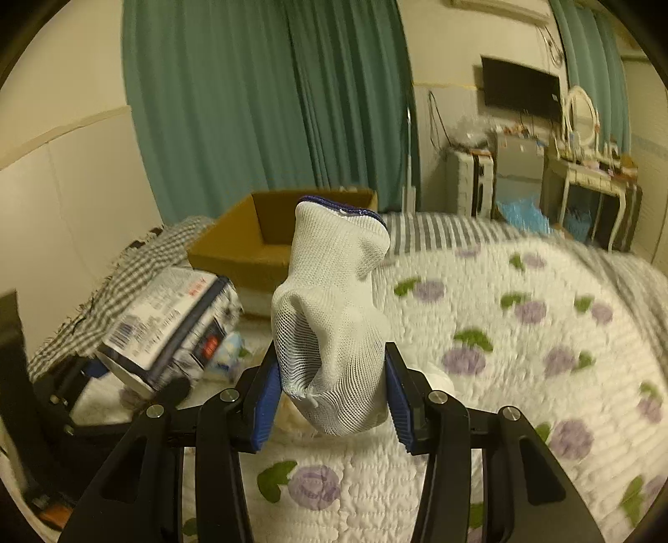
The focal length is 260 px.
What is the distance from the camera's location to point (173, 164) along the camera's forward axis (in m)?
0.809

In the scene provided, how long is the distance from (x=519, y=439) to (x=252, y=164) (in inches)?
60.47

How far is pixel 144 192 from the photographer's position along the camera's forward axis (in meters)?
0.639

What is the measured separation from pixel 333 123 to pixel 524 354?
214.8 centimetres

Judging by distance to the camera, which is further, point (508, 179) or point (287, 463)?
point (508, 179)

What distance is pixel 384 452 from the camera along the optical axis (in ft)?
0.609

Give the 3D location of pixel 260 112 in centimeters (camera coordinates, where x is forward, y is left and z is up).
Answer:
(127.7, 44.7, 102.6)

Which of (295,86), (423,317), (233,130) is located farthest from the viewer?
(295,86)

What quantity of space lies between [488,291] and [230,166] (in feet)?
4.143

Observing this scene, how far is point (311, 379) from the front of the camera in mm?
99

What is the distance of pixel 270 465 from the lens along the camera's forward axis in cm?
18.8

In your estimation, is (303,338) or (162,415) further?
(303,338)

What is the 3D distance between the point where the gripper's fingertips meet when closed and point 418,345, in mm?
173

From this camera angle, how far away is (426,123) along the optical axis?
5.326 feet

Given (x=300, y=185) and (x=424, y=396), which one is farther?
(x=300, y=185)

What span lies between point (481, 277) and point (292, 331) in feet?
1.035

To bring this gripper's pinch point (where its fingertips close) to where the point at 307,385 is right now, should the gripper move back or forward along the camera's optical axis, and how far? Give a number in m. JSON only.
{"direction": "back", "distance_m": 0.030}

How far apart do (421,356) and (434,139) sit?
6.485 feet

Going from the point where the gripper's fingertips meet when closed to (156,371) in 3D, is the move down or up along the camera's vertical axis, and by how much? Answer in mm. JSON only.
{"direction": "down", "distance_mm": 23}

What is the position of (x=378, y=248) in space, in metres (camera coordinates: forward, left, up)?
(0.128, -0.023, 0.016)

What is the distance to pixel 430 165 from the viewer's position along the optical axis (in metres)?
1.812

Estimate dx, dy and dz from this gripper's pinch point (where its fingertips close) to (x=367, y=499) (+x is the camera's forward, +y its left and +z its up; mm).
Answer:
(20, -26, -138)

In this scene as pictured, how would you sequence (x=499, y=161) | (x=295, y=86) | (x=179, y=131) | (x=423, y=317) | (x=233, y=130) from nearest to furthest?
(x=423, y=317), (x=179, y=131), (x=233, y=130), (x=499, y=161), (x=295, y=86)

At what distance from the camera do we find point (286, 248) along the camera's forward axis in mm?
459

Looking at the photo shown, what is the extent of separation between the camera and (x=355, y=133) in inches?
73.31

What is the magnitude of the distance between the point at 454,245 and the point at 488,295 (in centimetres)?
12.5

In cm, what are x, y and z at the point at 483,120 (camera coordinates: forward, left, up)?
(142.3, -114.0, 122.8)
